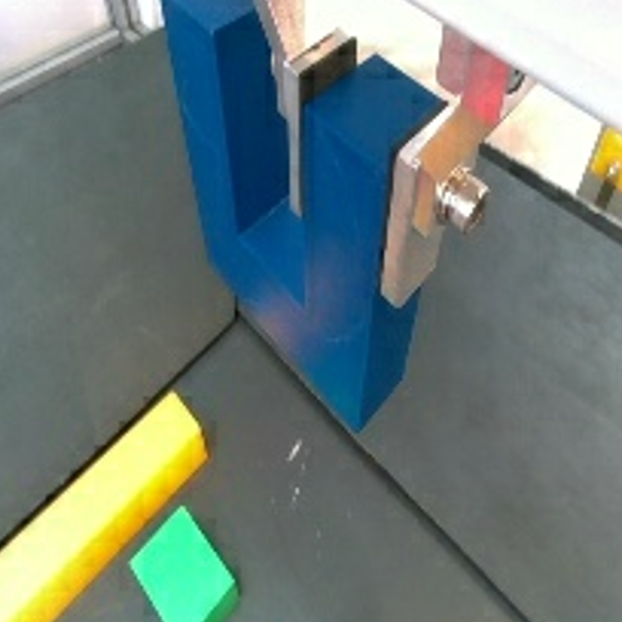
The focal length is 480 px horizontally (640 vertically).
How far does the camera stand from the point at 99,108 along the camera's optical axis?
0.398 metres

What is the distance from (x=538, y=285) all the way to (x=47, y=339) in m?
0.372

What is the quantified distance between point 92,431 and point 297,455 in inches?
6.68

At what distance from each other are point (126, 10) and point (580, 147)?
0.693m

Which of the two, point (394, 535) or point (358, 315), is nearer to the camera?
point (358, 315)

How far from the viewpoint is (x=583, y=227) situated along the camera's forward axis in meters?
0.313

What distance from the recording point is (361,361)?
0.170 m

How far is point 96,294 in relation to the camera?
0.402 metres

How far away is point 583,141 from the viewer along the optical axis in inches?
17.25

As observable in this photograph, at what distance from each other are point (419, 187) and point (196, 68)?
0.096 metres

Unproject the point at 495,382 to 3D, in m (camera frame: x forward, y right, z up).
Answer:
(0.341, 0.134, -0.039)

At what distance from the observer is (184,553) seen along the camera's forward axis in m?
0.332

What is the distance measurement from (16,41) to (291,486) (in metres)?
0.683

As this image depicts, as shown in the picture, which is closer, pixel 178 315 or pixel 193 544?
pixel 193 544

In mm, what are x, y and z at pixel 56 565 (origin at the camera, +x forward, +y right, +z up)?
(323, -172, -129)

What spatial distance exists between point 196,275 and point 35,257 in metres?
0.130

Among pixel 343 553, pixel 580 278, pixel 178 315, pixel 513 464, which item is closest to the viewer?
pixel 580 278

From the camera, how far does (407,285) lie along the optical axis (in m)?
0.138

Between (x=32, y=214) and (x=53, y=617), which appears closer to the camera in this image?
(x=53, y=617)

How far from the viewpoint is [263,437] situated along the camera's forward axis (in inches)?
16.19

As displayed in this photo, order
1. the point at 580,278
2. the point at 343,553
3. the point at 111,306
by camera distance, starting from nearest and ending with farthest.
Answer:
the point at 580,278, the point at 343,553, the point at 111,306

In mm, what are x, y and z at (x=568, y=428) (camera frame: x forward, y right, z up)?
(316, 176, -60)

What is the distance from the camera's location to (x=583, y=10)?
6.5cm
